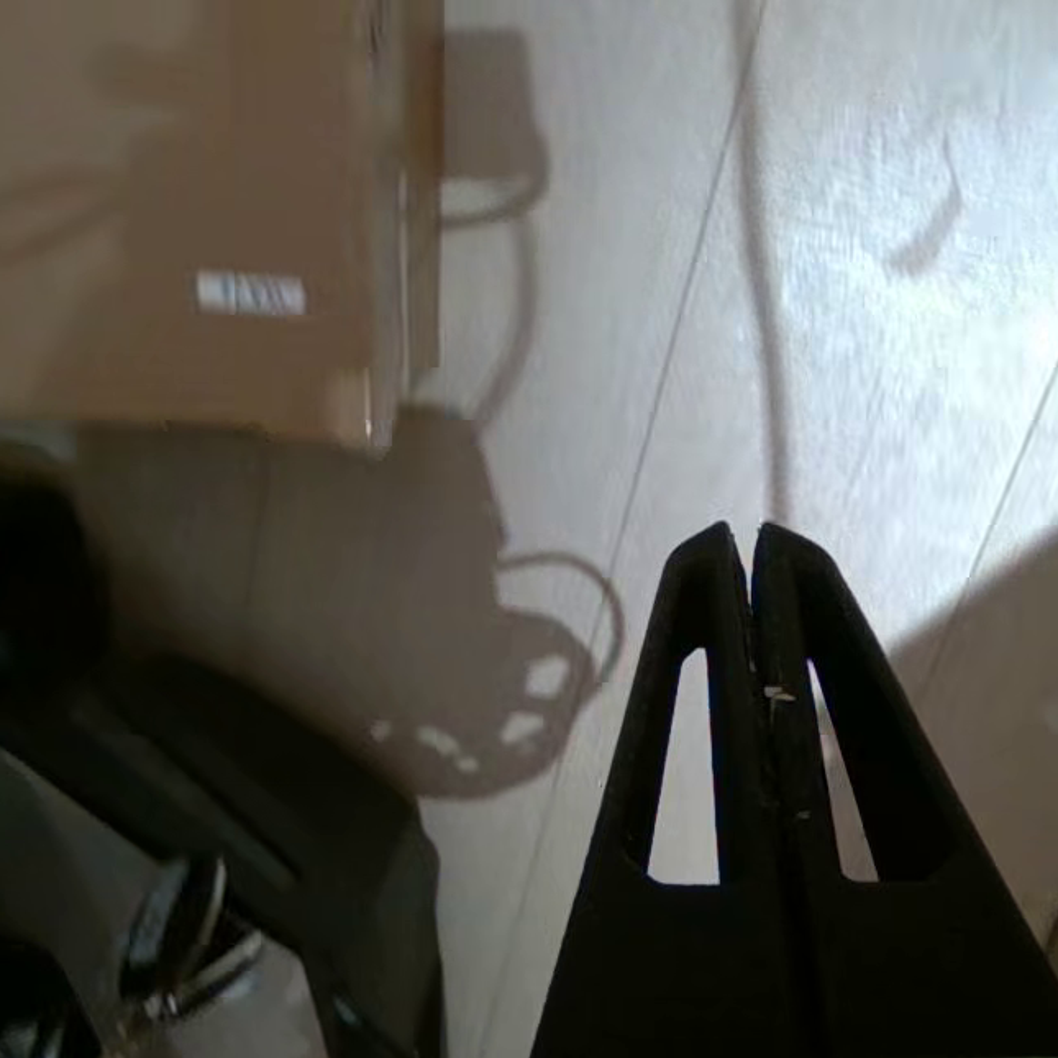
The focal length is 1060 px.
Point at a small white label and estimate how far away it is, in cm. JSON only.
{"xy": [235, 292], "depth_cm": 39.3}
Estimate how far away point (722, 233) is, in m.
0.529
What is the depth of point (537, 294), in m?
0.544
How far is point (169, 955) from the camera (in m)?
0.367
